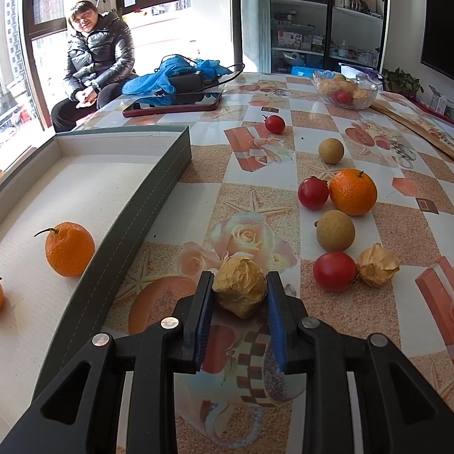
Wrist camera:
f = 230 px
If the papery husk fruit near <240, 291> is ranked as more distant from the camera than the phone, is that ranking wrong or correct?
wrong
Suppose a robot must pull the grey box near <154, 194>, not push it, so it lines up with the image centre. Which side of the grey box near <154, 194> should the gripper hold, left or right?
right
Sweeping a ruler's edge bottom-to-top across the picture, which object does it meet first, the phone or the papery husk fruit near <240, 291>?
the papery husk fruit
